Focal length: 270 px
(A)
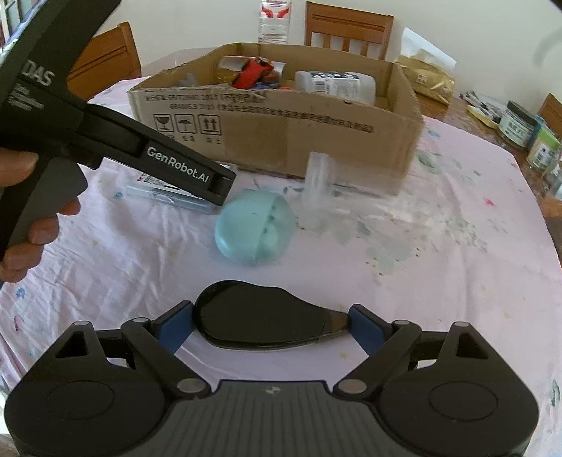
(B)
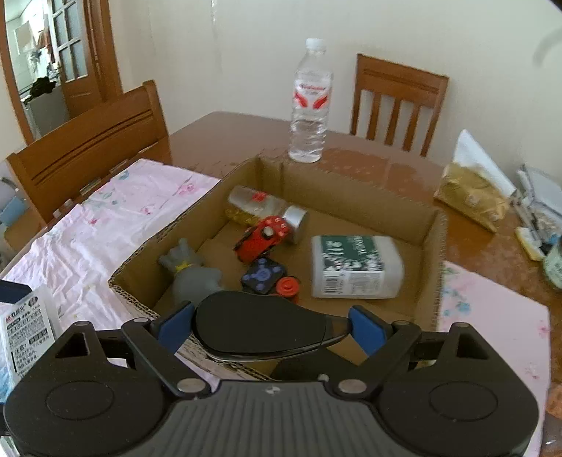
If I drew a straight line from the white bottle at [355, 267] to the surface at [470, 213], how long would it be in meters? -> 0.302 meters
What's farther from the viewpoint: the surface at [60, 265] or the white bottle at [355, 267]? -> the surface at [60, 265]
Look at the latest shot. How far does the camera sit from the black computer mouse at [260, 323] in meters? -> 0.128 meters
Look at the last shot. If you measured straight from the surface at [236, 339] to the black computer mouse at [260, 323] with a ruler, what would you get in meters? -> 0.014 meters
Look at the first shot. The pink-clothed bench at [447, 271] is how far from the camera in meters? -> 0.179 meters
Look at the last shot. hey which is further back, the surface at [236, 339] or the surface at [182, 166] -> the surface at [182, 166]
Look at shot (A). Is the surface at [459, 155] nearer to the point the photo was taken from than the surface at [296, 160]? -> no
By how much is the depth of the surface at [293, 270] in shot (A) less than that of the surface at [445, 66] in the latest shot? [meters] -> 0.648 meters
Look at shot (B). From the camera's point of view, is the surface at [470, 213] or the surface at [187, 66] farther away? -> the surface at [187, 66]
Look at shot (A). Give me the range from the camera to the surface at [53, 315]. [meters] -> 0.137 meters
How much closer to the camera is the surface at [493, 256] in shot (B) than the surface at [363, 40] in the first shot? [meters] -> 0.638 meters
